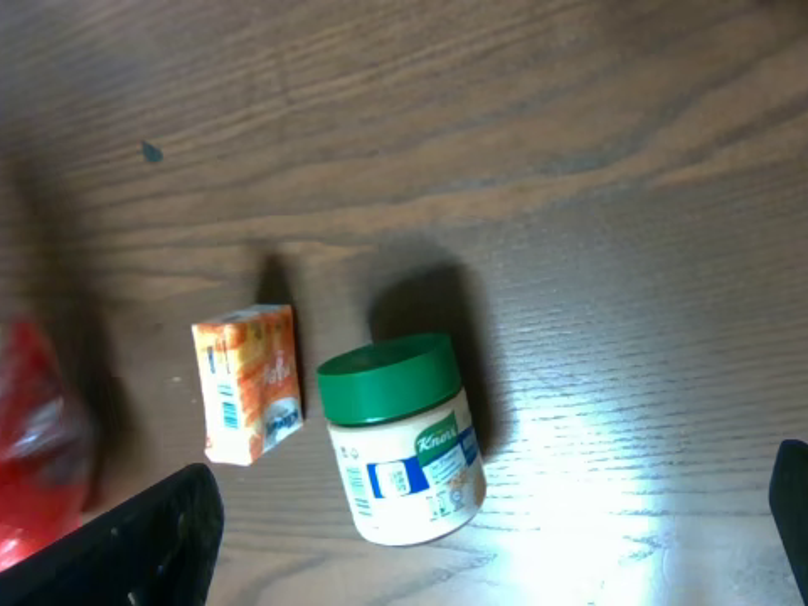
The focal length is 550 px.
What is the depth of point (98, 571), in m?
0.067
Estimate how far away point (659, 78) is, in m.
0.233
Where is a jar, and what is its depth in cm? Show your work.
Position in the image: (391, 388)
Edge pixels: (338, 459), (469, 423)
Apparent size = √((469 − 338)² + (459 − 423)²) = 136 px
Real size ≈ 6.0 cm
Distance from the camera = focal length × real size / apparent size = 550 × 6.0 / 136 = 24.3 cm
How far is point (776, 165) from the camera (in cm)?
22.8
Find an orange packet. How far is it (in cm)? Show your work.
Position in the image: (244, 342)
Edge pixels: (202, 390), (296, 380)
Apparent size = √((296 − 202)² + (390 − 380)²) = 95 px
Real size ≈ 4.8 cm
Distance from the camera = focal length × real size / apparent size = 550 × 4.8 / 95 = 27.8 cm
